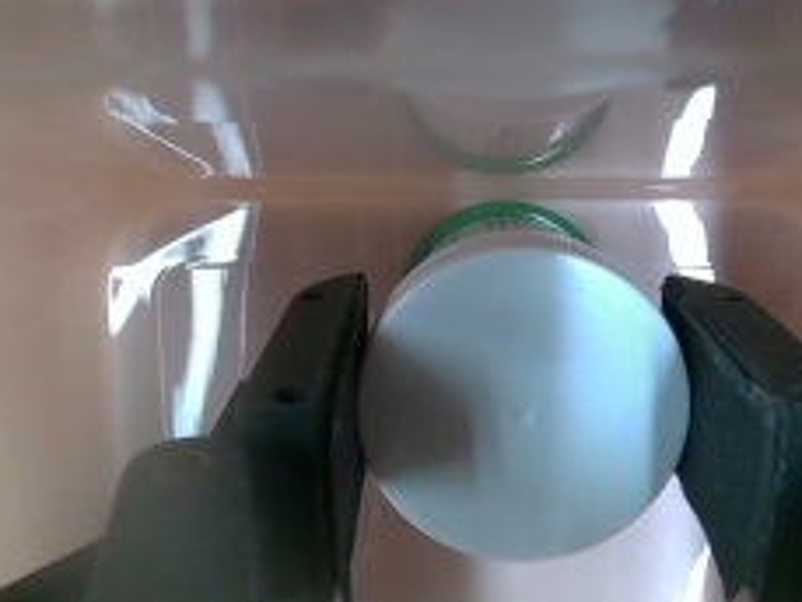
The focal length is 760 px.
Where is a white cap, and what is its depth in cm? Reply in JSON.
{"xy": [523, 379], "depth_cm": 8.4}
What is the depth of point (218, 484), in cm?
6.6
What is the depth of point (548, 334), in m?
0.083
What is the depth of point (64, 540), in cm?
15.2
